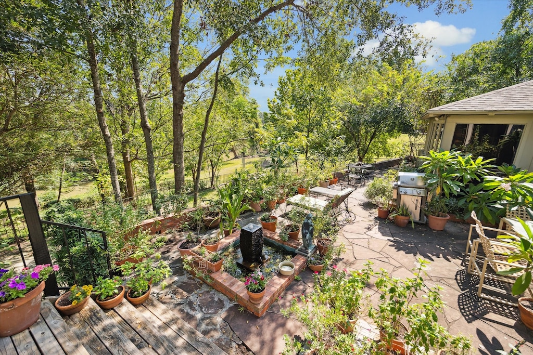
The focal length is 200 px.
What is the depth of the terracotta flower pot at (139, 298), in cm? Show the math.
Edges: (125, 294), (150, 294)
True size ≈ 31.4 cm
Size in pixels = 150 - 125 = 25 px
Distance from the camera = focal length * true size / size in pixels = 200 * 31.4 / 25 = 251.2 cm
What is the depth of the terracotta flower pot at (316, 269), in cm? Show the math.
Edges: (308, 266), (323, 266)
True size ≈ 26.2 cm
Size in pixels = 323 - 308 = 15 px
Distance from the camera = focal length * true size / size in pixels = 200 * 26.2 / 15 = 349.3 cm
